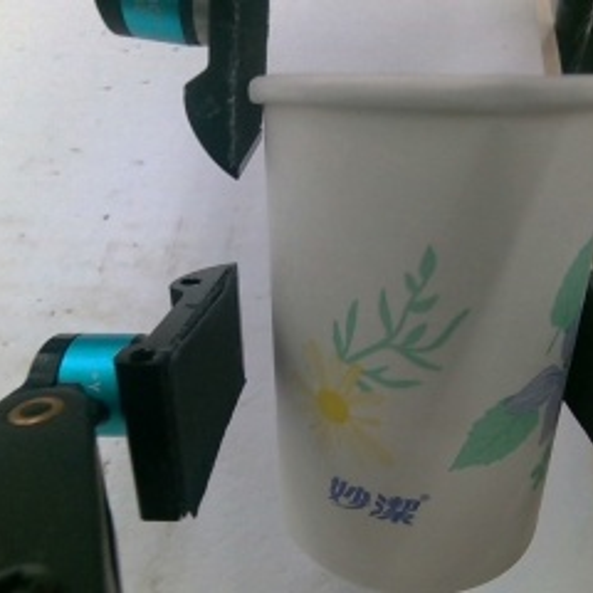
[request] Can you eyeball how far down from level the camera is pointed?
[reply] 62°
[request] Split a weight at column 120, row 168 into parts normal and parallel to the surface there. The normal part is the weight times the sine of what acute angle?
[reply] 90°
